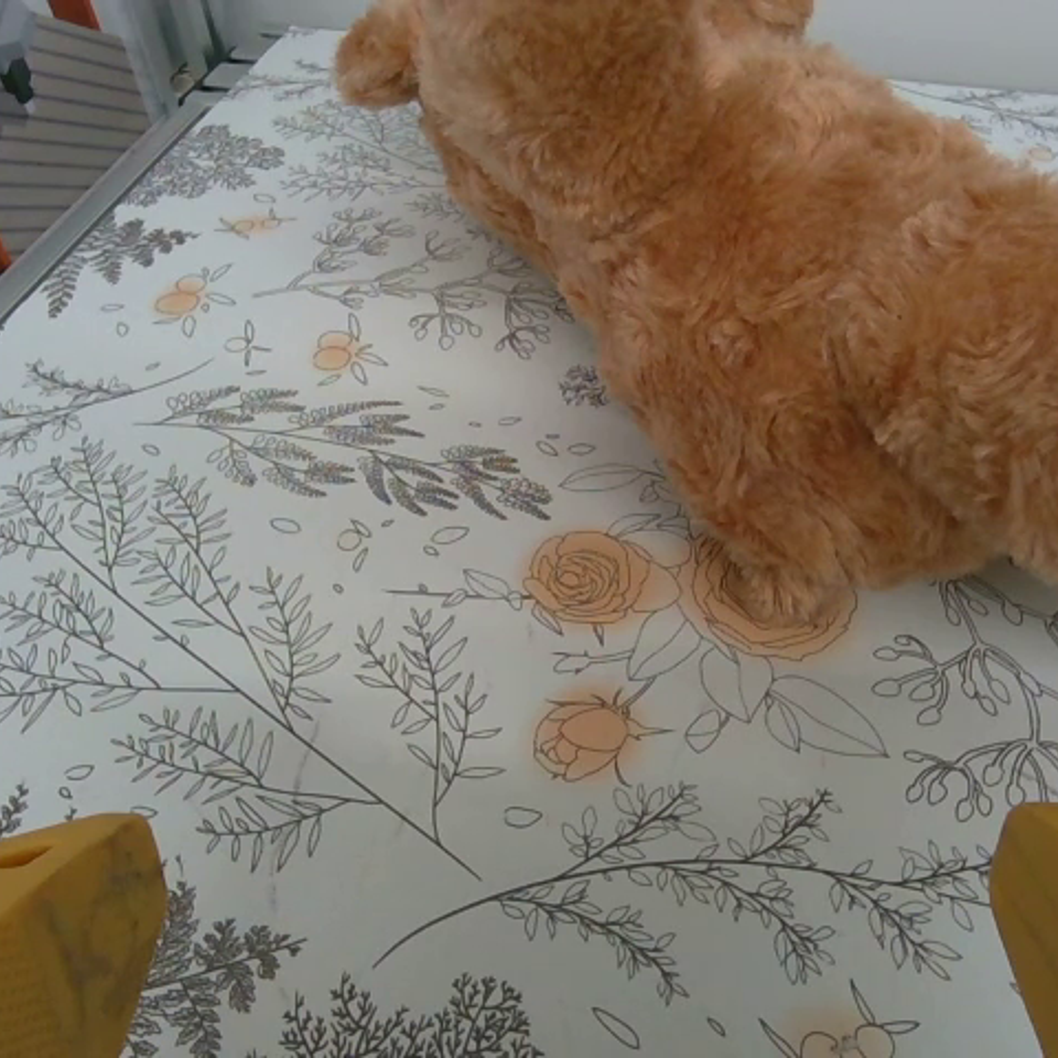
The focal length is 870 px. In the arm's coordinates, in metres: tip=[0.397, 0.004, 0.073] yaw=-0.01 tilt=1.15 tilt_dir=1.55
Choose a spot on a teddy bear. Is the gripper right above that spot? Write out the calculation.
Teddy bear: at (854, 331)
Spot straight below the gripper: (567, 1000)
Offset right in the image ≈ 0.044 m
Offset up in the image ≈ 0.078 m
Image right, in the arm's axes = (cos(yaw), sin(yaw)) = (cos(-0.01), sin(-0.01)) = (1.000, -0.010)
Image up, in the arm's axes = (-sin(yaw), cos(yaw)) = (0.010, 1.000)
Move = offset right * image right + offset up * image up = 0.044 * (1.000, -0.010) + 0.078 * (0.010, 1.000) = (0.045, 0.078) m
Target = tip + move = (0.397, 0.004) + (0.045, 0.078) = (0.442, 0.082) m
Distance to move = sqrt(0.045^2 + 0.078^2) = 0.090 m
Lined up (within 0.02 m)? 0.090 >= 0.02, so no
